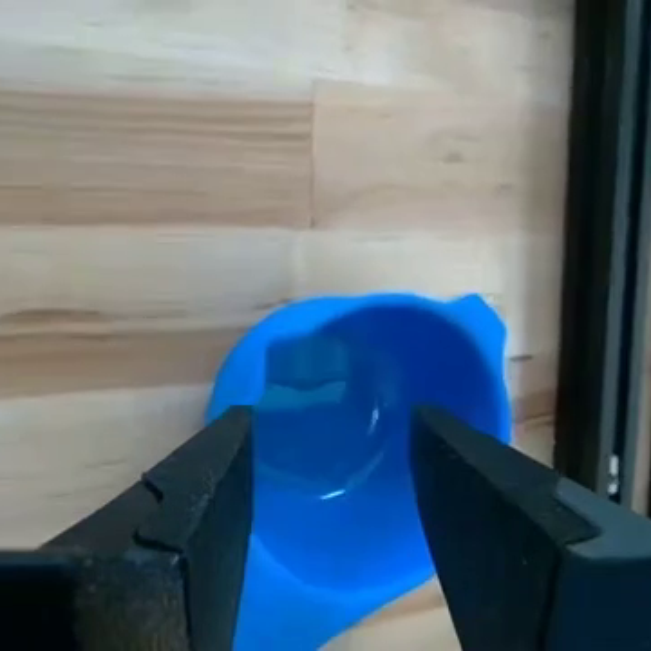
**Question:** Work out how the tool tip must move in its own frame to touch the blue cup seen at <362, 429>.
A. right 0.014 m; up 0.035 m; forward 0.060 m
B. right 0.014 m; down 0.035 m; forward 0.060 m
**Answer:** B

